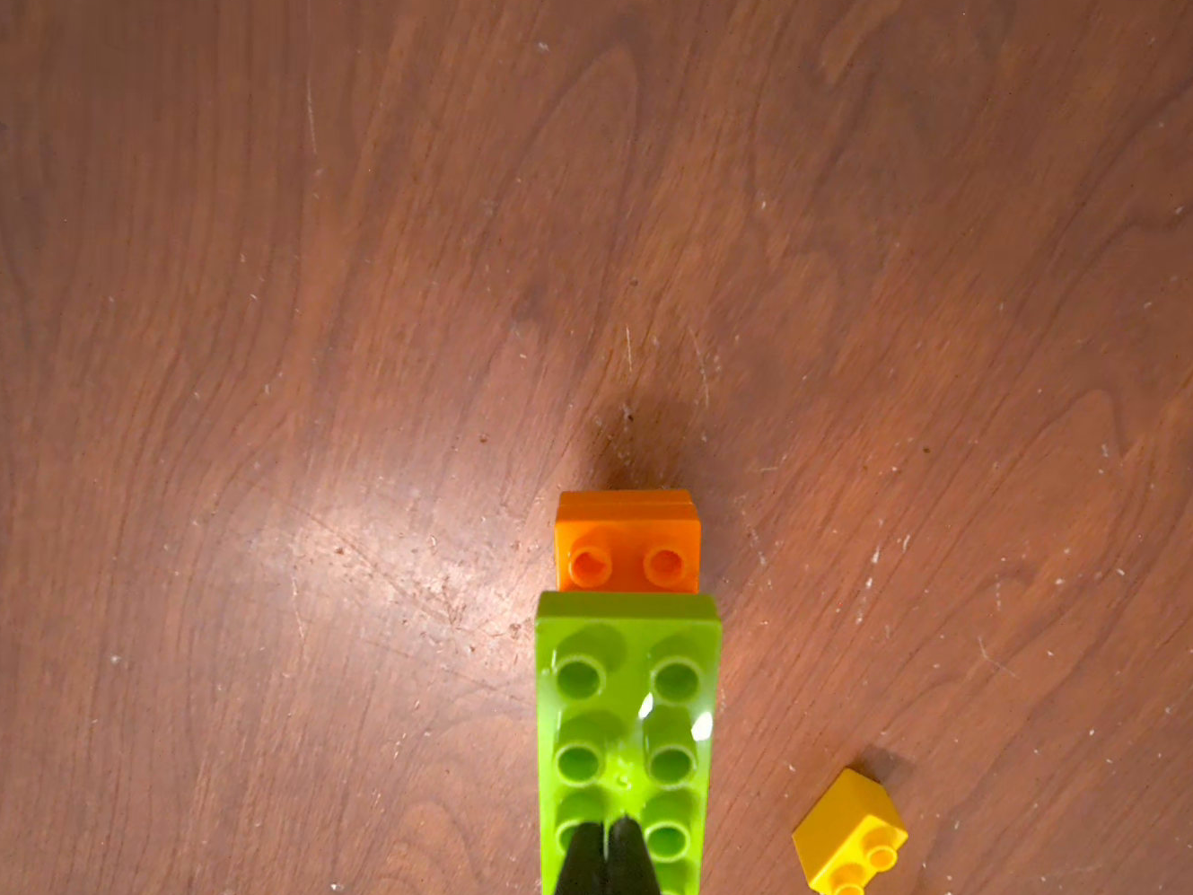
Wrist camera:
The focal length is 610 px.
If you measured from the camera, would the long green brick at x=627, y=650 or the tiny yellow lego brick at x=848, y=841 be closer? The long green brick is closest.
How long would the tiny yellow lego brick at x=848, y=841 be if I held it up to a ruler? I'd say 1.4 inches.
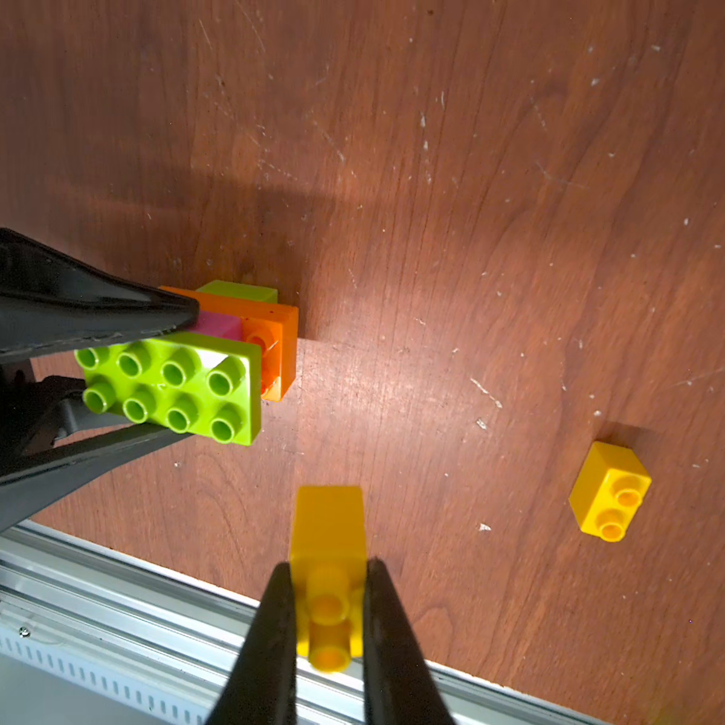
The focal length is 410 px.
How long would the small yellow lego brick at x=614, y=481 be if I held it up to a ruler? I'd say 1.4 inches.
